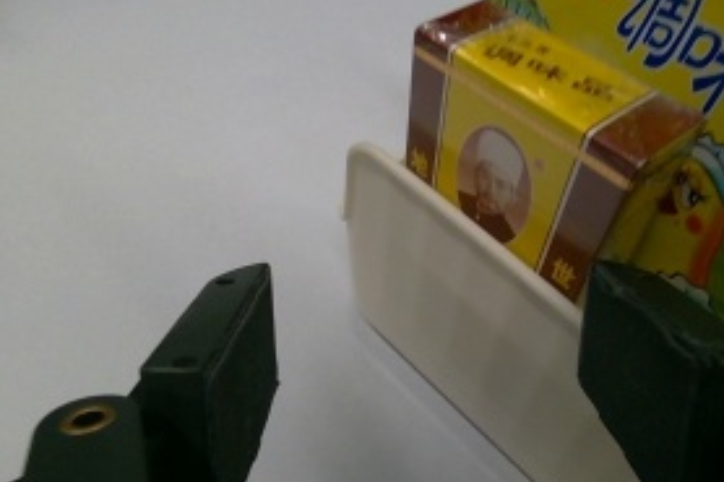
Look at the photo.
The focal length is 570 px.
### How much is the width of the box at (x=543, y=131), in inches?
About 2.2 in, judging by the image.

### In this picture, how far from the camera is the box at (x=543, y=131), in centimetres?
The camera is 11.4 cm from the box at (x=543, y=131).

